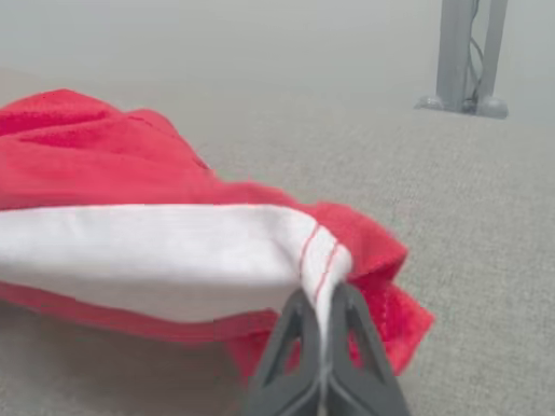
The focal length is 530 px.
> Is the surface at x=528, y=355 nearer to the camera than the surface at x=183, y=237, or the other way round?
The surface at x=183, y=237
> What's the depth to the surface at x=84, y=247?
129 millimetres
> Could you estimate how far the surface at x=185, y=51 is from the camera?
793 millimetres
> Tell me if the surface at x=271, y=208 is beyond 70 millimetres from the camera. Answer yes or no.
Yes
> Taking depth into account, what's the distance between the surface at x=185, y=51 and the surface at x=183, y=237?
722 millimetres
